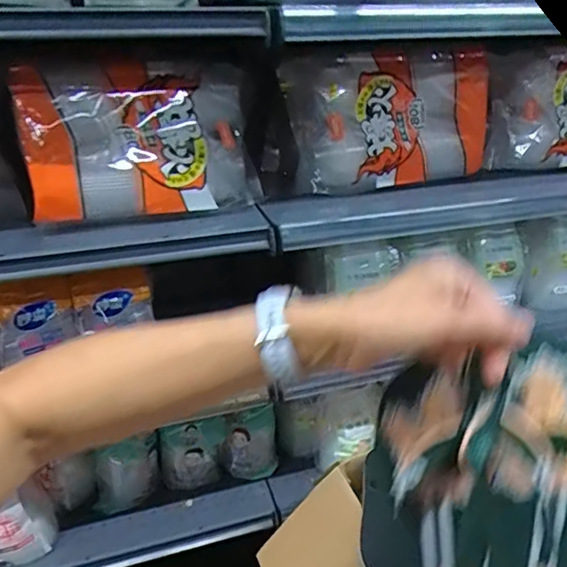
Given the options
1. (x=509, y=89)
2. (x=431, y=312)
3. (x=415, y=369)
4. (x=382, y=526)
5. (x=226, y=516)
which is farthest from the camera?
(x=226, y=516)

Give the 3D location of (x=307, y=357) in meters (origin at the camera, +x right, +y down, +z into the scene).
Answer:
(0.014, 0.045, 0.319)

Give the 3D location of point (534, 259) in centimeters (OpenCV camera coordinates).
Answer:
(49.7, -4.7, 104.7)

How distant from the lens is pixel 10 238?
2.554 feet

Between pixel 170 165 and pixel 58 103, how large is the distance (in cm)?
16.3

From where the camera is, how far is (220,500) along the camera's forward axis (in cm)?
109.9

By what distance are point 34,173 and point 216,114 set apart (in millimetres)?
266

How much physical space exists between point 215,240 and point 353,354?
49.4cm

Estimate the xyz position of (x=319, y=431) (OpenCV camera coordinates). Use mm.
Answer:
(79, 323, 1158)

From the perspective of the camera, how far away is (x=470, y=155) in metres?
0.93

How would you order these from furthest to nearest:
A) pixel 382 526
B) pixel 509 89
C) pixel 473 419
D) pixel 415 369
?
pixel 509 89, pixel 382 526, pixel 415 369, pixel 473 419

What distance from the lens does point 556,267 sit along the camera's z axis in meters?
1.07

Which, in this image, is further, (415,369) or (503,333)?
(415,369)

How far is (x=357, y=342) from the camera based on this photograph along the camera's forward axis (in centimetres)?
31.1

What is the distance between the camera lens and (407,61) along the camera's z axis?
825 millimetres

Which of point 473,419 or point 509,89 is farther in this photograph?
point 509,89

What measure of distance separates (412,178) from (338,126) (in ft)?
0.55

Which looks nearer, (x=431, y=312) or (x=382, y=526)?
(x=431, y=312)

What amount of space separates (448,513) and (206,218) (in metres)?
0.53

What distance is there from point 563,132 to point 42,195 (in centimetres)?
88.2

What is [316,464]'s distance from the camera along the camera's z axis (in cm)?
117.6

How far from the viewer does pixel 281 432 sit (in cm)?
117.6

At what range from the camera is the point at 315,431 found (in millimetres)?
1163
